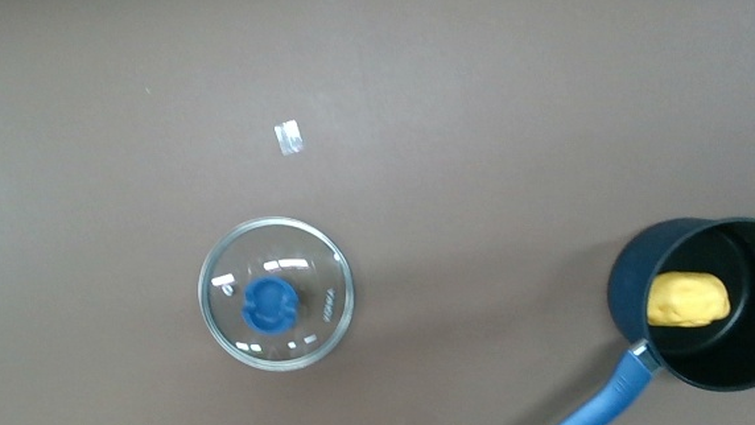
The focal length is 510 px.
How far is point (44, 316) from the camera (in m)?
0.58
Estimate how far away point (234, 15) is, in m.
0.53
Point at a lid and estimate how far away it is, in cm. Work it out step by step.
Pixel: (275, 285)
Opposite edges: (222, 239), (331, 348)
Size in the image = sqrt((331 - 222)^2 + (348 - 239)^2) = 154 px
Actual size: about 17.2 cm
Distance = focal length * actual size / size in the image = 510 * 17.2 / 154 = 57.0 cm
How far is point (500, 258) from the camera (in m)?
0.56
